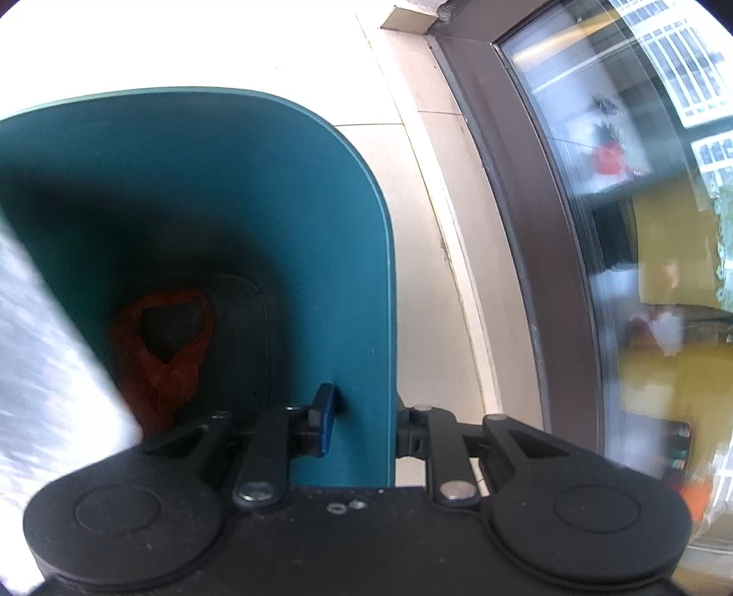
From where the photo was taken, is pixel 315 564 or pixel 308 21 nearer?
pixel 315 564

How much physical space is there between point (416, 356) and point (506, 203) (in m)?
0.253

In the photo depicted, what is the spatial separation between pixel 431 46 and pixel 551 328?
49.2cm

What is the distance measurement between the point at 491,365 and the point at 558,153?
1.059 ft

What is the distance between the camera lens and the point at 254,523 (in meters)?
0.050

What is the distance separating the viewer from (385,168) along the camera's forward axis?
451mm

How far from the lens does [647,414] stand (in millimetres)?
390

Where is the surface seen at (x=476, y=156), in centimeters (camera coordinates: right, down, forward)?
(16.5, -25.3, 48.1)

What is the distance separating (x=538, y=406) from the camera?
54.5cm

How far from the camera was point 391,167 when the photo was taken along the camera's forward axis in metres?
0.455

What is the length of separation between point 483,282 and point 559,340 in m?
0.147

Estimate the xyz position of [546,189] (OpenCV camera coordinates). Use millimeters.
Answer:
(233, -171, 395)

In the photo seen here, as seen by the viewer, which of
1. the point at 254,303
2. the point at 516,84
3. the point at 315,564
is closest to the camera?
the point at 315,564

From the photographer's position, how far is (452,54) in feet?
1.353

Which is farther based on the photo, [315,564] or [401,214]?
[401,214]

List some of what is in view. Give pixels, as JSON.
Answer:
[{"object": "big glass door", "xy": [618, 183]}, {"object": "red plastic bag", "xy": [166, 352]}, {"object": "teal bin", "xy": [256, 193]}]

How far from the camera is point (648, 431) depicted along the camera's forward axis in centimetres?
39.1

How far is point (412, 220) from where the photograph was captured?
466 millimetres
